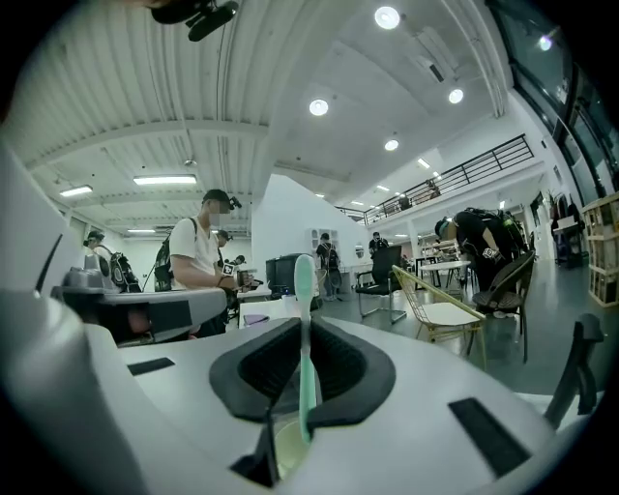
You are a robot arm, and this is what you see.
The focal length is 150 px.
Could you estimate how much farther the surface at 305,245 is from the camera than the surface at 344,316?
a) 1.7 m b) 2.8 m
a)
Could you estimate how much farther the surface at 337,289 is from the camera than the surface at 249,305?
a) 1.5 m b) 2.2 m c) 1.0 m
b)
Let me know the depth of the surface at 369,119.
a) 5.9 m b) 2.2 m c) 3.6 m d) 9.6 m
c)
Find the depth of the surface at 300,152.
a) 7.9 m b) 5.1 m
b)
Quick one: depth of the surface at 414,242?
a) 9.7 m b) 3.2 m c) 4.6 m d) 6.7 m
c)
